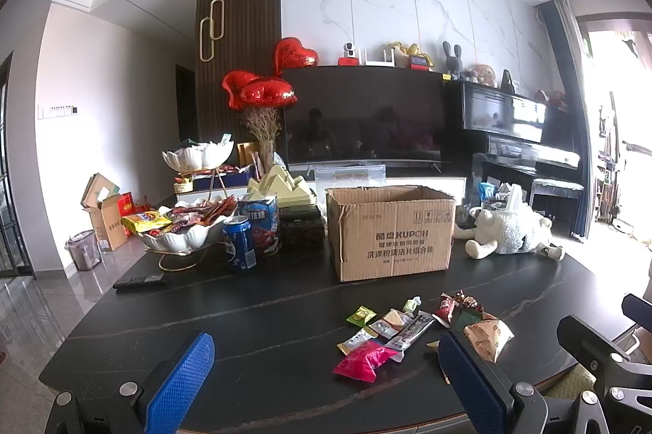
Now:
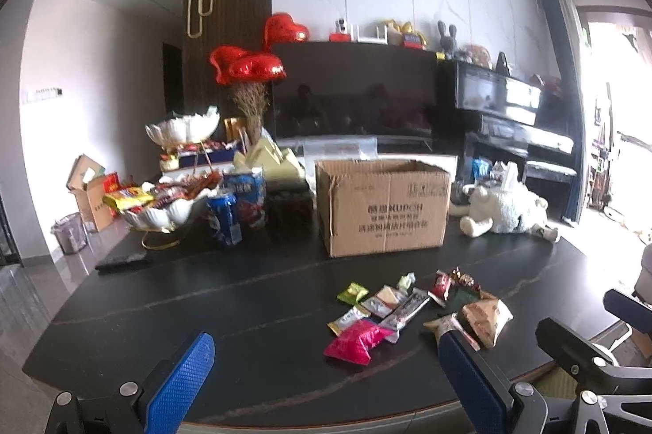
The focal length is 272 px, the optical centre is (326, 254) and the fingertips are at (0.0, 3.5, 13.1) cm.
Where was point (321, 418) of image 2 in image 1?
[329, 431]
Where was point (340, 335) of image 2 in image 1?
[348, 355]
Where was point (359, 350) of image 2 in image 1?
[365, 369]
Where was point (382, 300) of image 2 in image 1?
[389, 322]
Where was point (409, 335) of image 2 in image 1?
[414, 355]
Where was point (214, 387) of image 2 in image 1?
[228, 401]
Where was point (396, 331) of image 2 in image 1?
[401, 351]
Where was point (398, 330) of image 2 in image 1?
[403, 350]
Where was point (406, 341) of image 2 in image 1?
[410, 360]
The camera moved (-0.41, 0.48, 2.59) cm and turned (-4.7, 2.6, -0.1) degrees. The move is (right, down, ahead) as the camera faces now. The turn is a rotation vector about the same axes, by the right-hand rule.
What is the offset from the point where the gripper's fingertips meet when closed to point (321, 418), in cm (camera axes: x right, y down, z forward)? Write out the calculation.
In image 1: (329, 431)
Lens distortion: too large to triangulate
Depth by eye ≈ 23.8 cm
Right of the camera ≈ -0.5 cm
Down from the camera ≈ 16.5 cm
Offset = (right, down, depth) − fingertips = (-0.5, 16.5, 23.8) − (0.0, 3.5, 13.1) = (-0.5, 13.0, 10.7) cm
Would the fingertips close on that exact spot? no
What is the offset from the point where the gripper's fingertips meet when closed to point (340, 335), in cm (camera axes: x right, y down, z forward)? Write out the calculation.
In image 1: (348, 355)
Lens distortion: small
Corrected for the turn = (348, 355) rotated by (4.7, -2.6, 0.1) degrees = (335, 330)
Disparity in x = 335 − 340 = -5 px, too small to triangulate
Depth by eye ≈ 31.1 cm
Right of the camera ≈ 1.7 cm
Down from the camera ≈ 9.5 cm
Offset = (right, down, depth) − fingertips = (1.7, 9.5, 31.1) − (0.0, 3.5, 13.1) = (1.7, 6.0, 18.0) cm
Would the fingertips close on that exact spot? no
